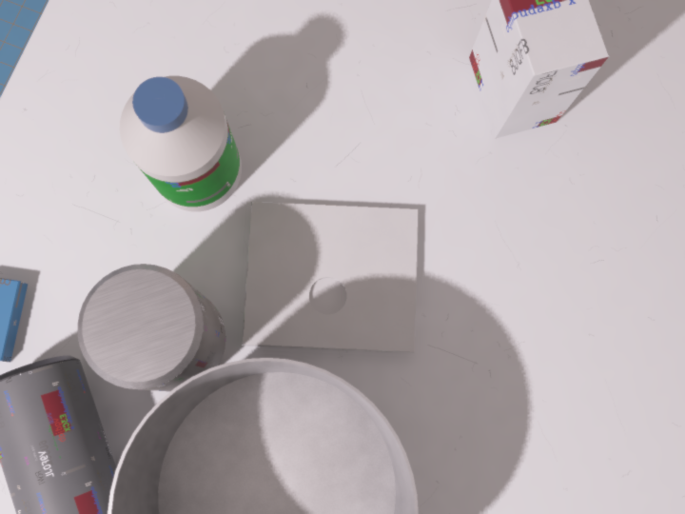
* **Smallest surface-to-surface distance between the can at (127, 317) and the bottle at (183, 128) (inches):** 2.3
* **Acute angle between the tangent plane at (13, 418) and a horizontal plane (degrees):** 12
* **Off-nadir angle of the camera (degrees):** 10
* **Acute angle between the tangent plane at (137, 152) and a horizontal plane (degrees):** 53
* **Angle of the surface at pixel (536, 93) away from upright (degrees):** 0
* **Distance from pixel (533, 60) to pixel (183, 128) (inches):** 8.5
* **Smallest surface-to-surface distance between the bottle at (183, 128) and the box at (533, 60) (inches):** 7.4
